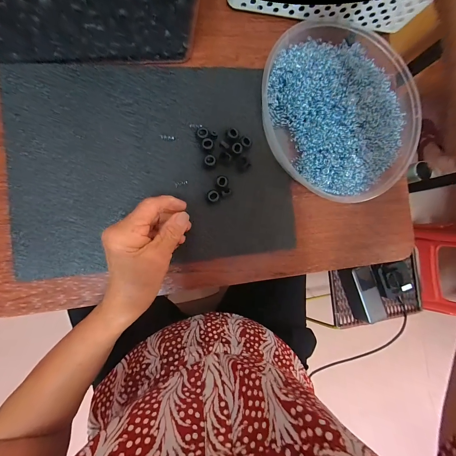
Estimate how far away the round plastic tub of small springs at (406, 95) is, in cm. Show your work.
Edge pixels: (341, 21), (341, 203)
Physical span ~ 24.6 cm
Apparent span = 203 - 21 = 182 px
Focal length ~ 230 px
Distance = focal length * physical span / apparent span = 230 * 24.6 / 182 = 31.1 cm
